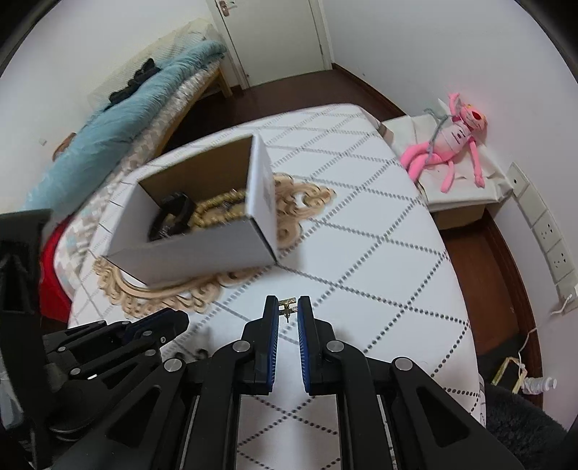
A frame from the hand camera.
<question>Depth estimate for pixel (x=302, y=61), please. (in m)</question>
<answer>~1.611m</answer>
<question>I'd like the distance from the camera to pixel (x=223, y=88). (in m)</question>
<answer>~1.665m</answer>
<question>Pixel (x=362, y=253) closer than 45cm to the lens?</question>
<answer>Yes</answer>
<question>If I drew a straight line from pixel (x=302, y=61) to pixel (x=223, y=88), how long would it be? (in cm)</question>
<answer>~81.4cm</answer>
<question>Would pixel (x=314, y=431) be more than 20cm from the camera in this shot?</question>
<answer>No</answer>
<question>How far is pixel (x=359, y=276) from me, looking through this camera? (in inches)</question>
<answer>~7.2in</answer>
